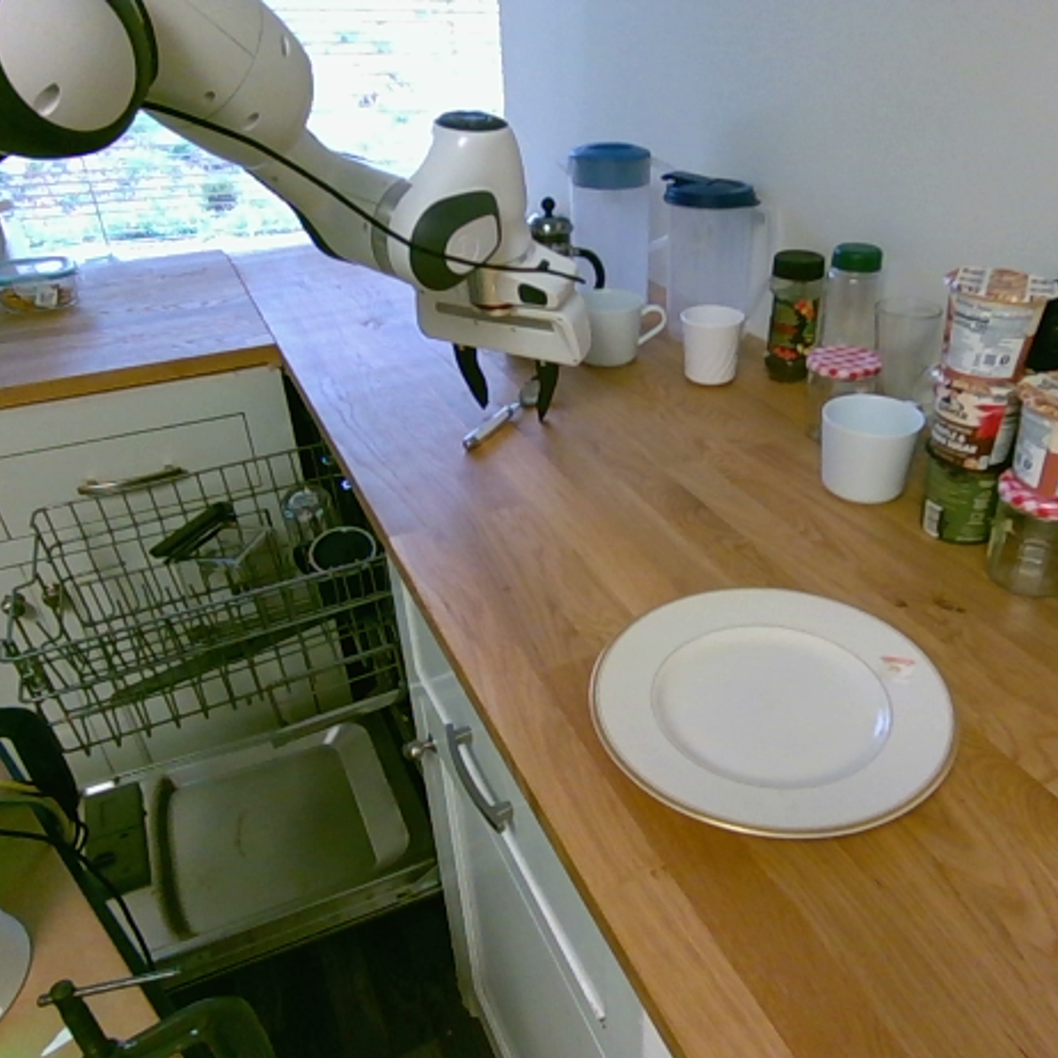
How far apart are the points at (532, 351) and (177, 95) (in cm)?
45.9
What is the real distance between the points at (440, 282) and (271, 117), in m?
0.228
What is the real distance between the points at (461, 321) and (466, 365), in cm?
6.7
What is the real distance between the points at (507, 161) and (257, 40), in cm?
28.9
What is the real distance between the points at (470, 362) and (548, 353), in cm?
11.5
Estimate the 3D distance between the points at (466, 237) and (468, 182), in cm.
5.0
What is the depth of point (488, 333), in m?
0.971
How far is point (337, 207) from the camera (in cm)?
80.3
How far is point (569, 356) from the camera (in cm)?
95.3
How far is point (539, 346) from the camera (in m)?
0.960
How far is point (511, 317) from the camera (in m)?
0.947
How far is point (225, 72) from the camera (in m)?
0.551
